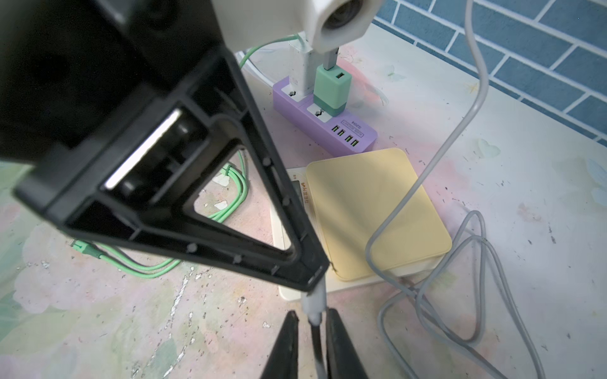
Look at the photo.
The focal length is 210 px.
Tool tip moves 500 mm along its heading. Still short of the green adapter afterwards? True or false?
false
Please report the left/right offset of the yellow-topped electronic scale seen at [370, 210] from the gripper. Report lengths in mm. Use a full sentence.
The lateral move that lines the hand up with the yellow-topped electronic scale is 64 mm right.
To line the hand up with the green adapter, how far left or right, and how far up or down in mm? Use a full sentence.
Aiming the tool tip at the green adapter without moving forward requires 30 mm right and 81 mm up.
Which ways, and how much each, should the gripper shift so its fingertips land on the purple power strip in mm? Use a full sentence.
Expressed in the hand's own frame, the displacement to the purple power strip is 27 mm right, 37 mm up and 230 mm forward.
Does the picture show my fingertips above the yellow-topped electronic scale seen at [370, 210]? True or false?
False.
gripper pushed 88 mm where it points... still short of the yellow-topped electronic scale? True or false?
true
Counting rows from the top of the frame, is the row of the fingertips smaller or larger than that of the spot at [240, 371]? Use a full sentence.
The row number is smaller for the fingertips.
